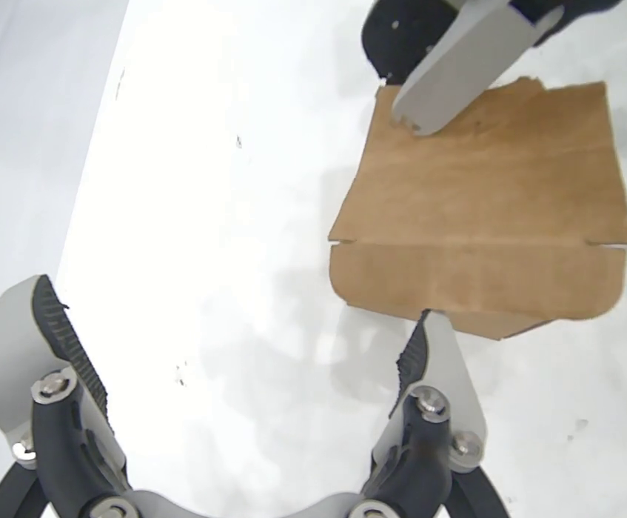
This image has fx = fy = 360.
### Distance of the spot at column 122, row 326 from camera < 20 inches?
yes

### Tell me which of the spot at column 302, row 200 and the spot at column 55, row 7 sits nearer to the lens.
the spot at column 302, row 200

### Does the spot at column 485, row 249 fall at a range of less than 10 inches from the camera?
yes

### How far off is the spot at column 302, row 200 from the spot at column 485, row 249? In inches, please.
5.7 inches

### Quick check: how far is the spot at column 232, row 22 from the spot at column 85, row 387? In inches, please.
12.7 inches

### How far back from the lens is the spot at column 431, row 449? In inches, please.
3.0 inches

